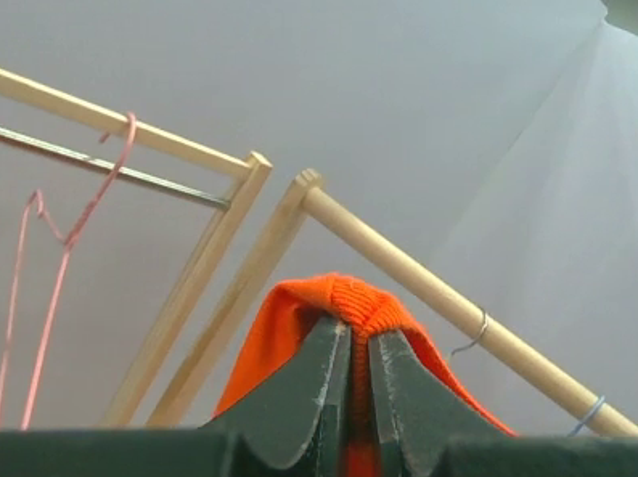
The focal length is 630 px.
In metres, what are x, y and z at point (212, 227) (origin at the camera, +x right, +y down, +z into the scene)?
(-0.086, -0.009, 0.527)

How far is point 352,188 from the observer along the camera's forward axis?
905 millimetres

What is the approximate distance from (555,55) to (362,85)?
0.386 metres

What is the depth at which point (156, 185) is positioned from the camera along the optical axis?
1.562ft

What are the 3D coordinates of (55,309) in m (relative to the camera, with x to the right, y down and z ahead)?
(-0.302, 0.082, 0.745)

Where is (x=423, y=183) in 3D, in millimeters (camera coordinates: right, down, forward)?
(165, -85, 983)

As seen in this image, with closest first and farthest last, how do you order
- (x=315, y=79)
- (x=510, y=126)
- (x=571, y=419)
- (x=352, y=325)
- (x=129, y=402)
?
(x=352, y=325)
(x=129, y=402)
(x=315, y=79)
(x=571, y=419)
(x=510, y=126)

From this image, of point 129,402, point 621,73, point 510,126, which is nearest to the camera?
point 129,402

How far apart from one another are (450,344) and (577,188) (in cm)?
31.1

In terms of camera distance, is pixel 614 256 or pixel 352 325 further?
pixel 614 256

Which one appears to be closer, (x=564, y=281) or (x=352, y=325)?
(x=352, y=325)

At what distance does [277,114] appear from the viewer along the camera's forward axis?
770mm

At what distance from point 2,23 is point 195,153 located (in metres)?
0.240

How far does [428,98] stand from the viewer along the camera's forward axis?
2.930 feet

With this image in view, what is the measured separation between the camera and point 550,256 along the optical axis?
0.921 metres

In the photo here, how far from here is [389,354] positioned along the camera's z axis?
0.367ft

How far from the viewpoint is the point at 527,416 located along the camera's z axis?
88.7 centimetres

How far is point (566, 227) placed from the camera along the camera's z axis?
918mm

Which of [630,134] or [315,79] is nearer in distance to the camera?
[315,79]

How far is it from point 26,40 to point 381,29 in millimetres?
405

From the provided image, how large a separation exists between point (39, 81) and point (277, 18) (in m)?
0.255

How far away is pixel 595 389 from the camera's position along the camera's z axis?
82.3 centimetres

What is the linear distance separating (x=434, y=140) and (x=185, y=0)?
441mm
